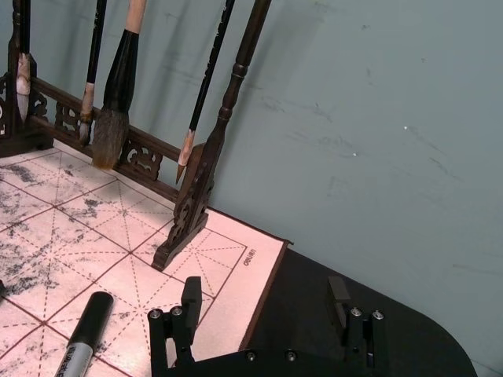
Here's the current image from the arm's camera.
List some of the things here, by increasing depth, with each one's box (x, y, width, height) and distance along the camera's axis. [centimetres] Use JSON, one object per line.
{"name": "black and gray marker", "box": [55, 291, 58, 86], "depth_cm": 21.6}
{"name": "calligraphy brush", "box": [92, 0, 54, 170], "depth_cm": 30.5}
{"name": "white calligraphy practice mat", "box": [0, 141, 286, 236], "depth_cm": 31.9}
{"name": "calligraphy brush", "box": [79, 0, 28, 145], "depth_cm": 32.4}
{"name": "calligraphy brush", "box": [16, 0, 15, 123], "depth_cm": 33.4}
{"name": "dark wooden brush stand", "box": [0, 0, 271, 271], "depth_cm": 33.8}

